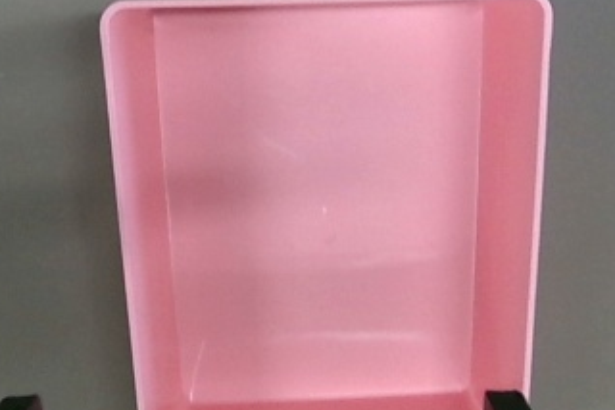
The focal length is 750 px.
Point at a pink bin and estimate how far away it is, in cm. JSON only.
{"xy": [327, 247], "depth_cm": 53.3}
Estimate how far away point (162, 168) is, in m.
0.51
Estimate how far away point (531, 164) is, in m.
0.43
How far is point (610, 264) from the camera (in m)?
0.55
